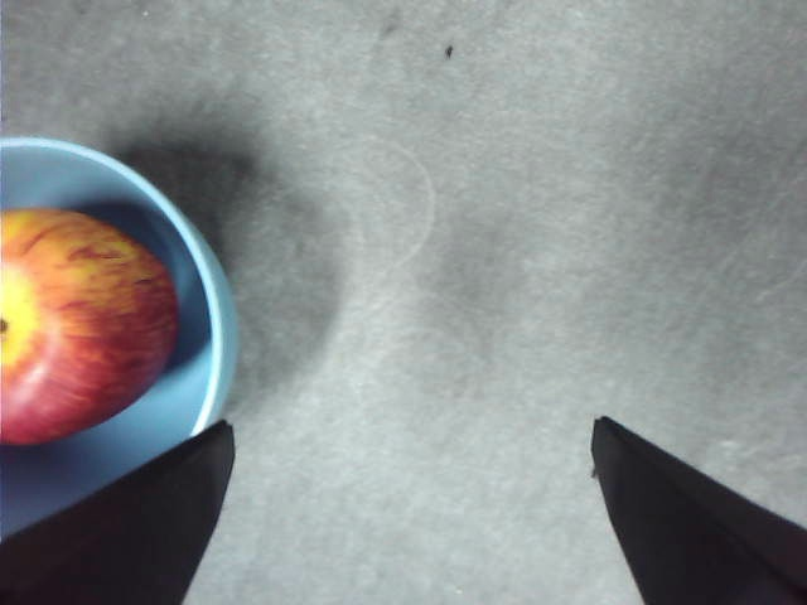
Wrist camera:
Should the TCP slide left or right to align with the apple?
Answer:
left
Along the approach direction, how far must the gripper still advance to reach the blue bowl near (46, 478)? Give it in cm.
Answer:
6.0 cm
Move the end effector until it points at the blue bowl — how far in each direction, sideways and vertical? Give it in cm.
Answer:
13.0 cm left, 5.9 cm down
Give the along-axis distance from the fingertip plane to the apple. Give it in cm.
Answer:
4.6 cm
